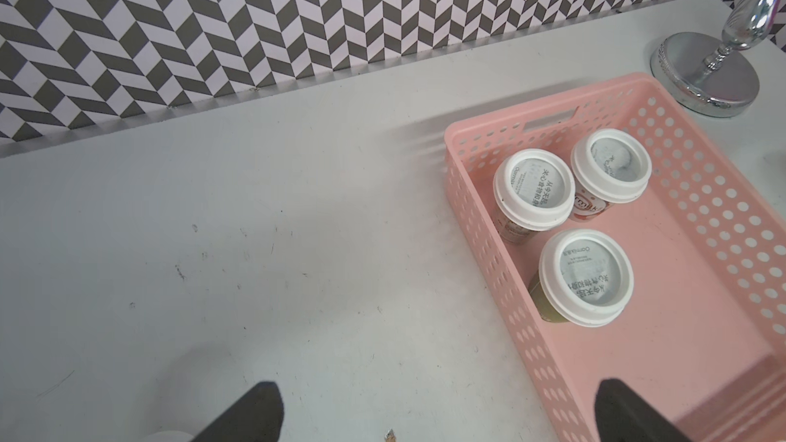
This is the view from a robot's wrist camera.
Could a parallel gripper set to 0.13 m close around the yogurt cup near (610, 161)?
Yes.

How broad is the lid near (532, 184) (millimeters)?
69 mm.

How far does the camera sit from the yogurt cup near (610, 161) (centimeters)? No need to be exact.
33 cm.

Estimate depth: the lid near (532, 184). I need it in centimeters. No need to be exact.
30 cm.

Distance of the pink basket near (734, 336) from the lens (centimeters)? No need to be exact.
32 cm.

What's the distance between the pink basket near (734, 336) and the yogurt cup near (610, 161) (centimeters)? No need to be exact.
20 cm.

